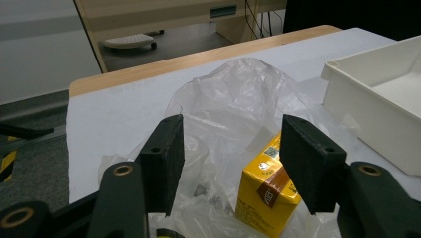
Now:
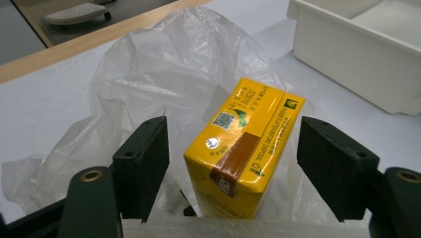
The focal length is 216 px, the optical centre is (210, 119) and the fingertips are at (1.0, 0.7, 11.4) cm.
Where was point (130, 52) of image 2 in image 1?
[195, 92]
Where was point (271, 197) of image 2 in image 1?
[293, 227]
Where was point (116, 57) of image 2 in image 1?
[184, 95]
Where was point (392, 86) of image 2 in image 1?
[408, 150]
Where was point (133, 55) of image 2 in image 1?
[197, 95]
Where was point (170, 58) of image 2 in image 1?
[225, 100]
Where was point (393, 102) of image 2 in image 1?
[409, 165]
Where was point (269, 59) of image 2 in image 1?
[307, 101]
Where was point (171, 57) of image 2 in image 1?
[226, 99]
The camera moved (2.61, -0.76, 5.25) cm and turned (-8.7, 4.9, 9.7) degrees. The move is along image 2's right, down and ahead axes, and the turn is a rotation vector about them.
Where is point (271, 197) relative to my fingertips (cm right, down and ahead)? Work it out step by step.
Match in image 1: (293, 227)
Lens distortion: small
With the camera's turn undone = (293, 227) rotated by (8.7, -4.9, -9.7) degrees = (281, 174)
Parallax in y = 174 - 197 = -23 px
Pixels from centre = 174 - 119 = 55 px
Depth = (focal length · move down - pixels from centre · move ahead) / parallax = (216 · (-0.76) - 55 · 5.25) / (-23) = (-164.16 - 288.75) / (-23) = -452.91 / (-23) = 19.7 cm
Right of the camera = (x - centre x) · depth / focal length = (271 - 210) · 19.7 / 216 = 5.6 cm
Down from the camera = (y - centre y) · depth / focal length = (197 - 119) · 19.7 / 216 = 7.1 cm
From the fingertips = (right, down, depth) - fingertips = (5.6, 7.1, 19.7) - (1.0, 0.7, 11.4) = (4.6, 6.4, 8.3) cm
Would closing now pinch that exact spot? no
